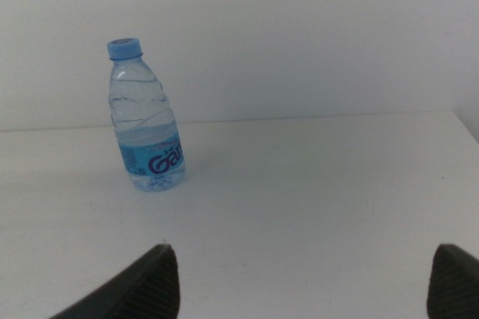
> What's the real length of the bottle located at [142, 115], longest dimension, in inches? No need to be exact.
Probably 7 inches.
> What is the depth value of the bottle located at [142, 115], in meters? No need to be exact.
About 0.44 meters from the camera.
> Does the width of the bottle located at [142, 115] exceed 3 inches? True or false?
False.
